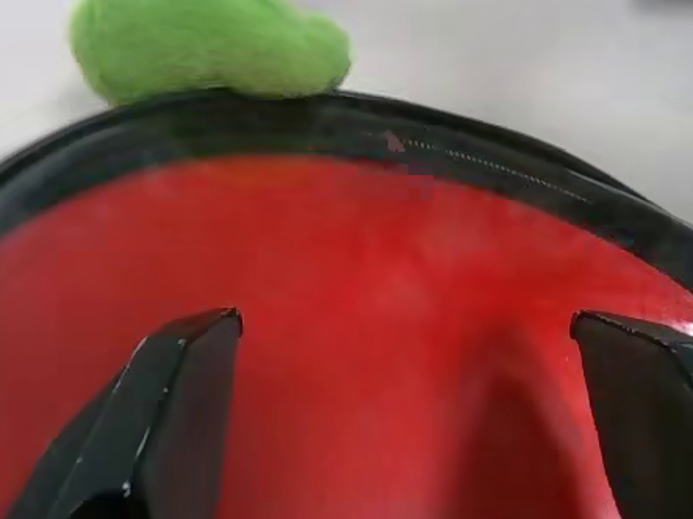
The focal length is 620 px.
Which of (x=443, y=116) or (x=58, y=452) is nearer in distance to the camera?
(x=58, y=452)

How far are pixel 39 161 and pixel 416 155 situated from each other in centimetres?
8.9

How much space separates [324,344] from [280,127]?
0.066m

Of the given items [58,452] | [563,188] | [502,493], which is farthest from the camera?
[563,188]

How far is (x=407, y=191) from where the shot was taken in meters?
0.148

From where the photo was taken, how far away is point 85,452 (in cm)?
6.2

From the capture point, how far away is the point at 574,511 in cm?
9.8

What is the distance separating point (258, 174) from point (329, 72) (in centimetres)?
3.5

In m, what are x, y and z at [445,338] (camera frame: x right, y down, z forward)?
(0.019, 0.015, 0.119)

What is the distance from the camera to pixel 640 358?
0.266 feet

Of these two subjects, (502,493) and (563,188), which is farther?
(563,188)

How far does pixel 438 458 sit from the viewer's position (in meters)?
0.104

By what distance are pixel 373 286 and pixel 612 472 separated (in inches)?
2.28

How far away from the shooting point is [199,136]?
0.507 ft

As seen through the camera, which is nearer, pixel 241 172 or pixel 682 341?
pixel 682 341

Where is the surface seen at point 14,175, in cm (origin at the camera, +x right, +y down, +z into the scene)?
(-7.5, -1.9, 14.1)

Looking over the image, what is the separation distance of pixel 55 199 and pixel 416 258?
82 mm

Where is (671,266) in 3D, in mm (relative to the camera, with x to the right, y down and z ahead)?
(71, 2, 132)

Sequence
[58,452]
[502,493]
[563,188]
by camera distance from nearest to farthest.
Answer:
[58,452], [502,493], [563,188]

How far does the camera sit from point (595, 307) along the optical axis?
0.417 feet

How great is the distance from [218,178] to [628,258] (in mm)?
95

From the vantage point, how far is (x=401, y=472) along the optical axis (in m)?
0.102

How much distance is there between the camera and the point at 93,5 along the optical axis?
0.156 m
